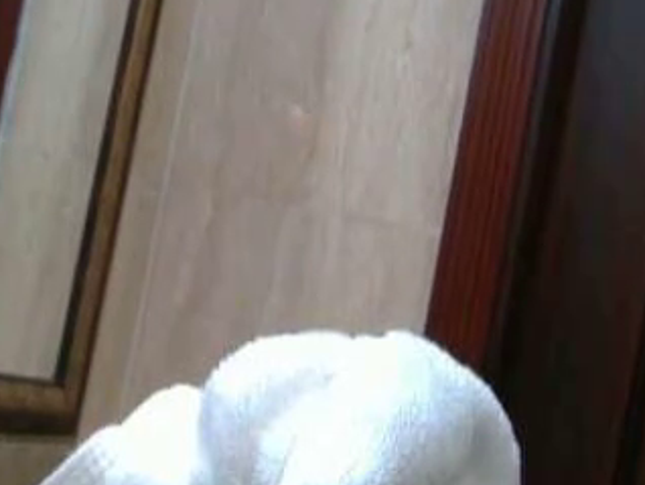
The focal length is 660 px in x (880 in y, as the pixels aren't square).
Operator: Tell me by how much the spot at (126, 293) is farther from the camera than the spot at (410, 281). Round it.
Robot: ~12 cm
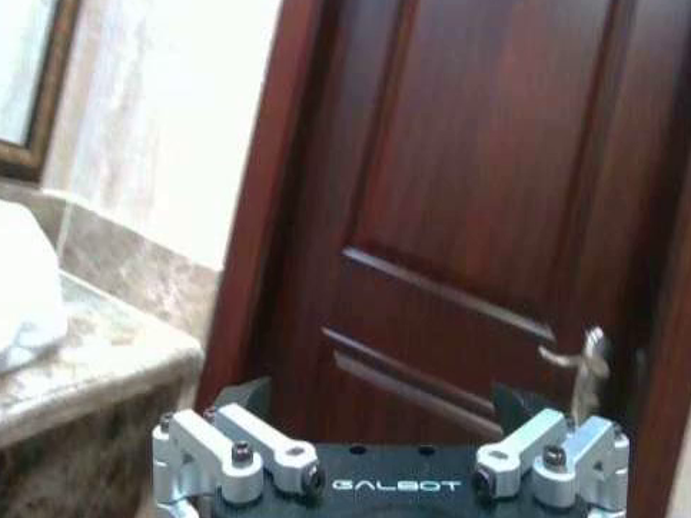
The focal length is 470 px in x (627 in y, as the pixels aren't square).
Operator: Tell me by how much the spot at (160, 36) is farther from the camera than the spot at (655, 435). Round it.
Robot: ~23 cm
